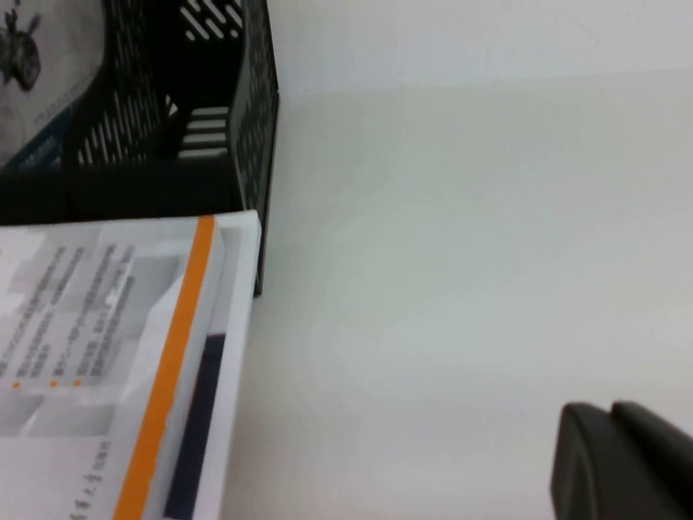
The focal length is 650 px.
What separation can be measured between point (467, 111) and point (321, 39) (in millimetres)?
134

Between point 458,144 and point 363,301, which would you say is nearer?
point 363,301

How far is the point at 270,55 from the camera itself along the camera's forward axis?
52.7cm

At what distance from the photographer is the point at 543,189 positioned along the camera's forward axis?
0.45 meters

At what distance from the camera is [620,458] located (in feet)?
0.31

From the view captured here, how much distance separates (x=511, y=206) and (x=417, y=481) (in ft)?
0.71

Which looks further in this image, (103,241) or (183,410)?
(103,241)

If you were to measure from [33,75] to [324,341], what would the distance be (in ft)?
0.80

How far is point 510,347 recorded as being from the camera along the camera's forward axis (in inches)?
13.57

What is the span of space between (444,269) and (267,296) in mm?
106

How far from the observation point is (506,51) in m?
0.55

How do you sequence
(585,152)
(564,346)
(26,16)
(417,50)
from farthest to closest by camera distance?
(417,50) > (585,152) > (26,16) > (564,346)

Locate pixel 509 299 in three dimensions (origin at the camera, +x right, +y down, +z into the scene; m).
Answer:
(0.093, 0.014, 0.371)

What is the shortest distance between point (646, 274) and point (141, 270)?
0.28 meters

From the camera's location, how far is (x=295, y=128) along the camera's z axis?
53.1 cm

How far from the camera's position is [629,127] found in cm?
50.2

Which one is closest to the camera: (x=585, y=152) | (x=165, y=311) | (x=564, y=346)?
(x=165, y=311)

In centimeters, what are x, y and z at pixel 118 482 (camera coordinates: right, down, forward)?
(-7.4, 6.9, 21.8)

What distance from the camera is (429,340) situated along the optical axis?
13.82 inches

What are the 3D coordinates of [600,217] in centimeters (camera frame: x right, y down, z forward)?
(16.3, -3.7, 42.2)

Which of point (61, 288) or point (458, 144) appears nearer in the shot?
point (61, 288)

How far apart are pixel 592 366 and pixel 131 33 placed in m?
0.36

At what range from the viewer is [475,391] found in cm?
32.4
